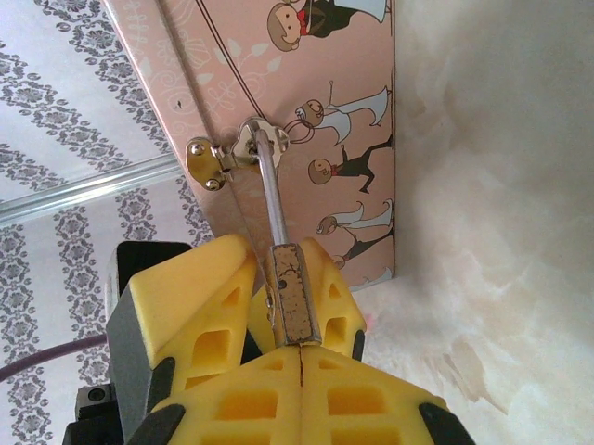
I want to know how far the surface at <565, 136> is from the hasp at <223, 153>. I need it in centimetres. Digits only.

9.8

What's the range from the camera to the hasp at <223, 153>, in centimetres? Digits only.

12.8

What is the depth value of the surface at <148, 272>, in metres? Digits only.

0.111

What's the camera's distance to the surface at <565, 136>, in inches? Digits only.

2.8

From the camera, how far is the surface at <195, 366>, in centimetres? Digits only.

10.0

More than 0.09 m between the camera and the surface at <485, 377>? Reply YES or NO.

YES

